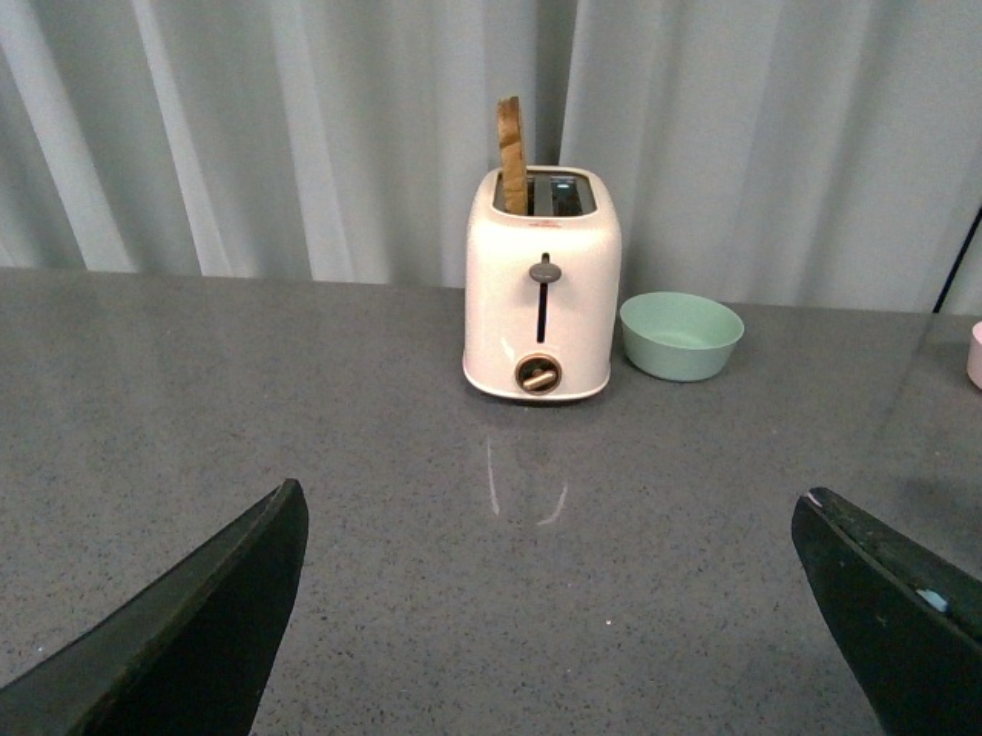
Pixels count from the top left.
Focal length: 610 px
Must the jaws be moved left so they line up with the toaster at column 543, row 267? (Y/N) N
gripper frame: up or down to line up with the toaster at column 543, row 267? Down
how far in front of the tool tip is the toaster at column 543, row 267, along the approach Around 36.4 cm
